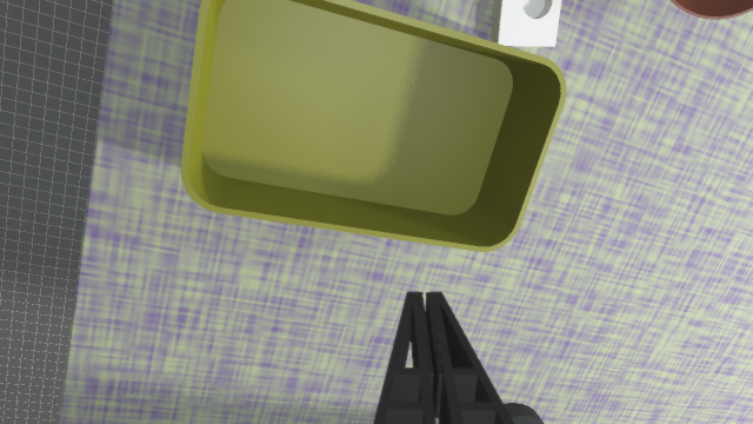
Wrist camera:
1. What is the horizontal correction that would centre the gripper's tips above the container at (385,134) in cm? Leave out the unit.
3.2
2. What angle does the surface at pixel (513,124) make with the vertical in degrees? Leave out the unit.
0
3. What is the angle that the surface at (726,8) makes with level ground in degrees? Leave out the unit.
57
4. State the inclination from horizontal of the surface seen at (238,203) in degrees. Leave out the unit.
90
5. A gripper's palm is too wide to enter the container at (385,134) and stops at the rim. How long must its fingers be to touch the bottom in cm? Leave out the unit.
6.0
